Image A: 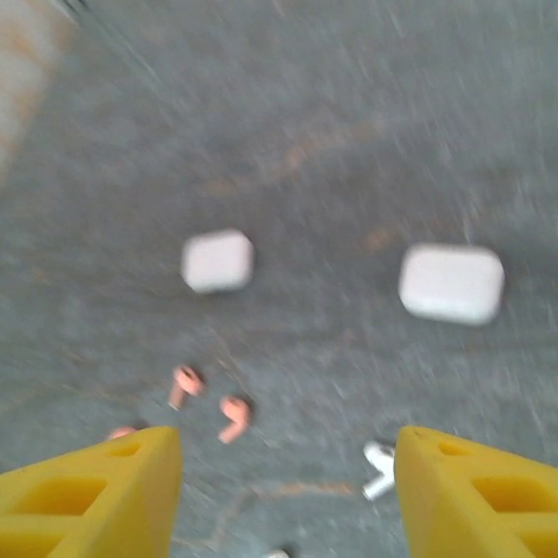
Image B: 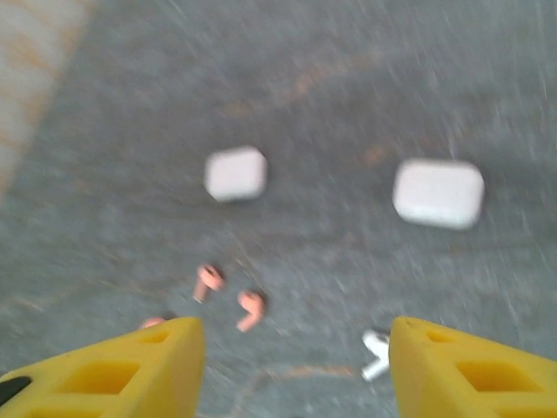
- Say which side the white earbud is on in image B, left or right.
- right
